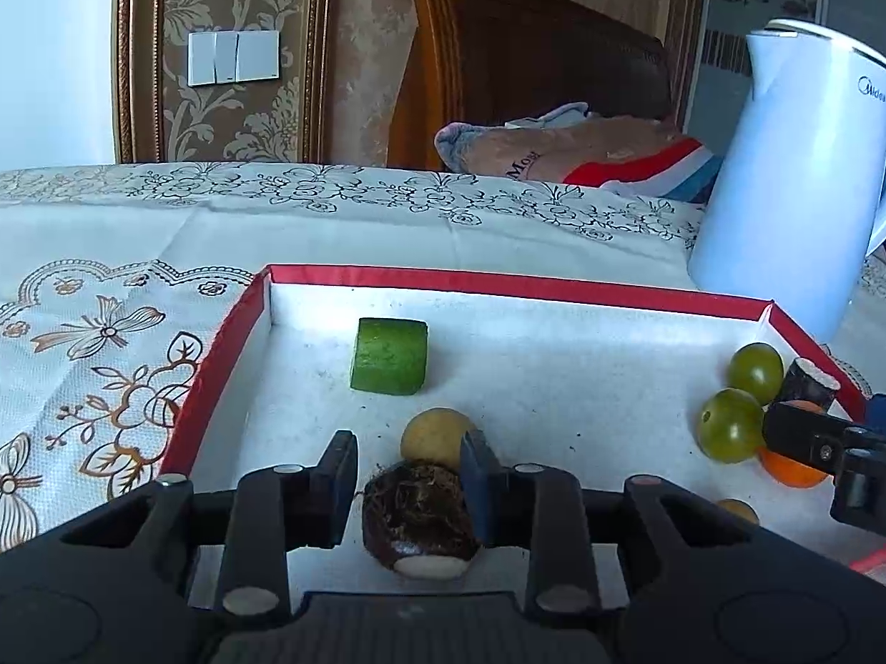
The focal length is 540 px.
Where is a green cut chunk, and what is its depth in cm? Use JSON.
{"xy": [387, 364], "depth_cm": 22.0}
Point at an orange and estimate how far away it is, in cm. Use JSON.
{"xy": [785, 477], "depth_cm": 19.0}
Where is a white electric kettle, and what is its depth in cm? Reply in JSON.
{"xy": [801, 202], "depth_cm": 29.8}
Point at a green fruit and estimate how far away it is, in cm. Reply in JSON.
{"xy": [729, 425], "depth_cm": 19.9}
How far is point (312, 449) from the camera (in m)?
0.204
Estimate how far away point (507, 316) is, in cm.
28.1
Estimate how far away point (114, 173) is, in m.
0.494
